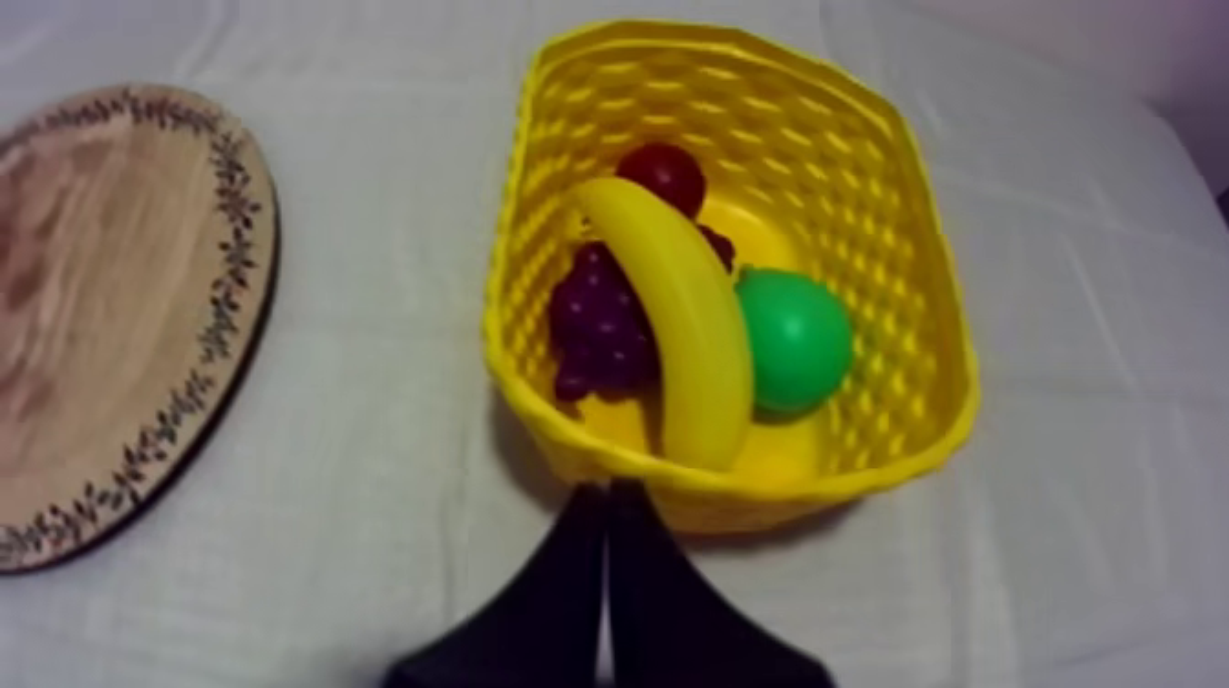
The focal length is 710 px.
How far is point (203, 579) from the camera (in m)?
0.247
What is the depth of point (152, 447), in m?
0.257
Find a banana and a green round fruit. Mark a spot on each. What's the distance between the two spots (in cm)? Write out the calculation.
Banana: at (668, 258), depth ≈ 27.2 cm
Green round fruit: at (800, 330), depth ≈ 29.2 cm
Gap in the image plane ≈ 6.2 cm
Depth gap = 29.2 − 27.2 = 2.0 cm
Straight-line distance = √(gap in the image plane² + depth gap²) = √(6.2² + 2.0²) = 6.5 cm
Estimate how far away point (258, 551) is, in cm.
25.9
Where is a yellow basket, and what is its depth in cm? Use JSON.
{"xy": [800, 141], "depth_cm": 34.8}
